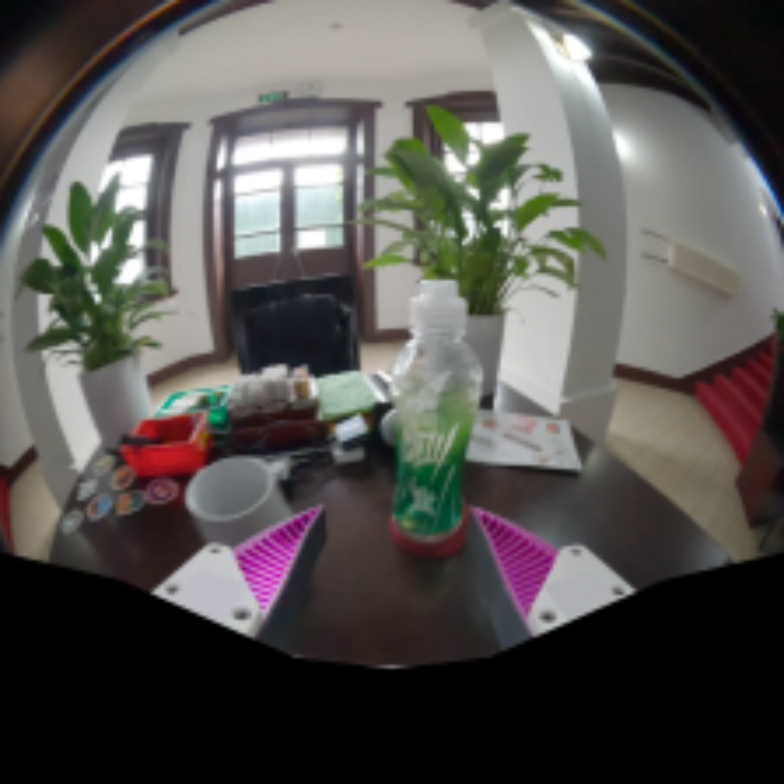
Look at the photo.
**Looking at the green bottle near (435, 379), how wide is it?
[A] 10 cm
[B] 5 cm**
B

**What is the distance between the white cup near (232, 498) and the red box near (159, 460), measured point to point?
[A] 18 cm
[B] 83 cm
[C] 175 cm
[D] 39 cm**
A

